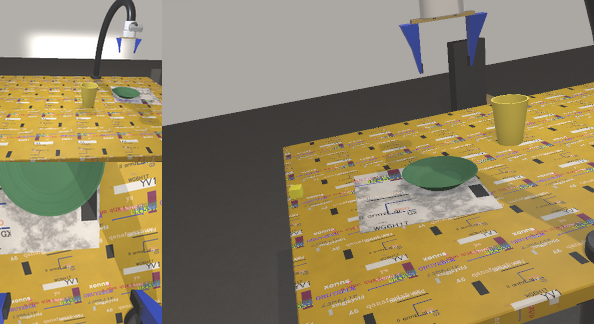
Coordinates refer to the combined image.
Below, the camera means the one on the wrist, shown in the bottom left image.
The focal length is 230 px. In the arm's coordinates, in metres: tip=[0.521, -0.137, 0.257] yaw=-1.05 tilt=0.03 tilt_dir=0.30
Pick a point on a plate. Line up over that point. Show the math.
Plate: at (49, 179)
Going straight down, the gripper lands at: (59, 208)
Gap right in the picture ≈ -0.015 m
Gap up in the picture ≈ 0.043 m
Picture right, in the arm's axes = (cos(yaw), sin(yaw)) = (cos(-1.05), sin(-1.05)) = (0.498, -0.867)
Picture up, in the arm's axes = (-sin(yaw), cos(yaw)) = (0.867, 0.498)
Move = gap right · picture right + gap up · picture up = -0.015 · (0.498, -0.867) + 0.043 · (0.867, 0.498) = (0.030, 0.034) m
Goal = tip + move = (0.521, -0.137) + (0.030, 0.034) = (0.551, -0.103) m
Distance to move = √(0.030² + 0.034²) = 0.045 m
Lined up before moving (within 0.02 m)? 0.045 ≥ 0.02, so no
